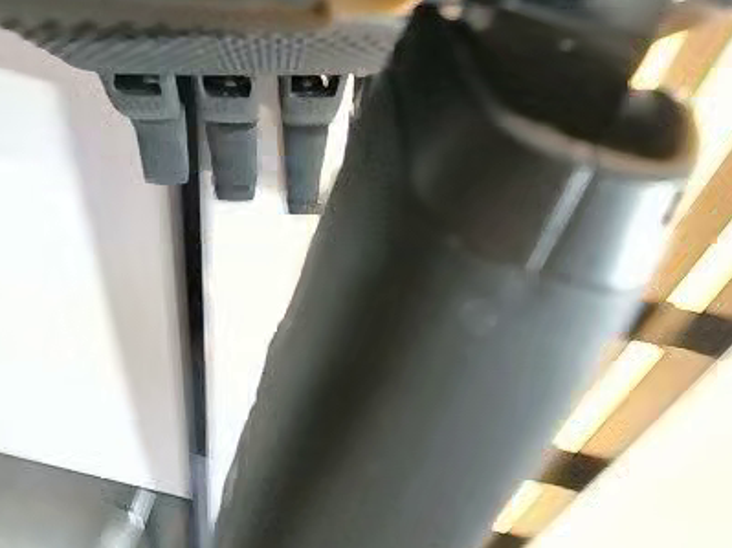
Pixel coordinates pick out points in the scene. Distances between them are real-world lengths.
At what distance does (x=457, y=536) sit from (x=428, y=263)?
38mm

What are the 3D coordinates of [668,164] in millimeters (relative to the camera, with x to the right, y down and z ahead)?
(26, -10, 53)

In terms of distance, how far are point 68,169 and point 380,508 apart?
0.231 metres

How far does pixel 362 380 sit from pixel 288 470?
0.068 ft

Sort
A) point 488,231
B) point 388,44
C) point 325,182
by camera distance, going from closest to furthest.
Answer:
point 488,231 → point 388,44 → point 325,182

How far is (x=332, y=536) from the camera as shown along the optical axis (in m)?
0.078

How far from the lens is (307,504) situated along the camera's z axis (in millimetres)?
78

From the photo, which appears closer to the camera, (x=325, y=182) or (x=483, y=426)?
(x=483, y=426)

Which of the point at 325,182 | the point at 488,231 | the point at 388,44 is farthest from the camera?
the point at 325,182

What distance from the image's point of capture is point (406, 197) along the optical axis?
0.061 meters

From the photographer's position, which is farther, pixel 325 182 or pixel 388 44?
pixel 325 182

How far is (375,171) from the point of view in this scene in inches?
2.53

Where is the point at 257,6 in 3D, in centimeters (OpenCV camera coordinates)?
(-1.2, -2.9, 5.7)

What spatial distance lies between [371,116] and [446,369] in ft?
0.101

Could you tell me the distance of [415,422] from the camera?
6.7 cm

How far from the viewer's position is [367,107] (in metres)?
0.068

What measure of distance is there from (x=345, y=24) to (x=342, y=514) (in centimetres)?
6.3

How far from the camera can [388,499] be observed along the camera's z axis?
73mm

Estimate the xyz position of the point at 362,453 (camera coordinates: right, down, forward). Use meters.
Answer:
(-0.001, 0.022, 0.071)

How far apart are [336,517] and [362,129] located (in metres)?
0.051

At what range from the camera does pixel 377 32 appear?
74 mm

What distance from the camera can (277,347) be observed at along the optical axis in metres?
0.078
